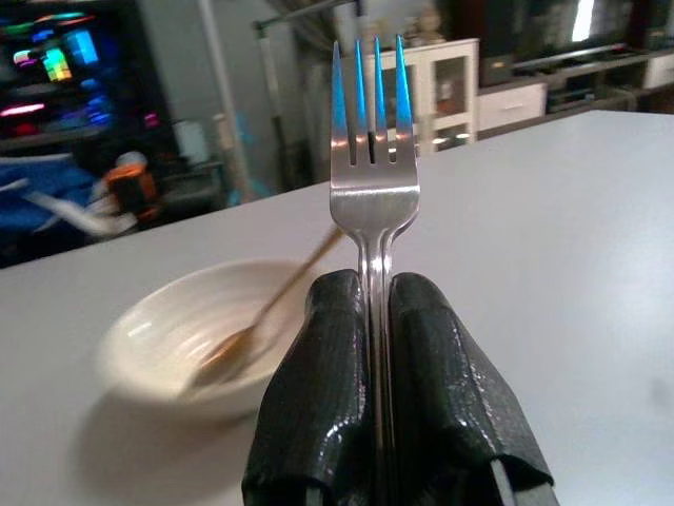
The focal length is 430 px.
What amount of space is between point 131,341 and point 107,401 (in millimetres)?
68

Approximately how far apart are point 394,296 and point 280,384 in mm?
36

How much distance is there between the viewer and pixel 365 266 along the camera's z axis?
0.109 meters

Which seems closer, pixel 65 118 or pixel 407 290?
pixel 407 290

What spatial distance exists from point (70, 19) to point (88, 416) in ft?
3.313

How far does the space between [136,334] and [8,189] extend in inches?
19.66

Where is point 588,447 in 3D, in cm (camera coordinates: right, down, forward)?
(13.3, 10.4, 22.8)

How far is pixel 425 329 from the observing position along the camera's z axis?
0.071 meters

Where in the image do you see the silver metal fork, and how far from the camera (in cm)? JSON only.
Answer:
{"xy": [374, 201], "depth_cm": 12.3}

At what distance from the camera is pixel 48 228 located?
25.96 inches

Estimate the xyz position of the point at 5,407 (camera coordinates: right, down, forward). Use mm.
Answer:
(-252, 116, 320)

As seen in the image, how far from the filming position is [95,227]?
26.97 inches

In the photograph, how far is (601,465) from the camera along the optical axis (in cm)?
21.8

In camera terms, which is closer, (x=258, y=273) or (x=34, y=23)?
(x=258, y=273)

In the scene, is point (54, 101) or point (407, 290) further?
point (54, 101)

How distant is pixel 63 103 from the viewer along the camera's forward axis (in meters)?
1.014

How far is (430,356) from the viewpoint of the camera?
0.066 meters

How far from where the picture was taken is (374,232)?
0.384 feet
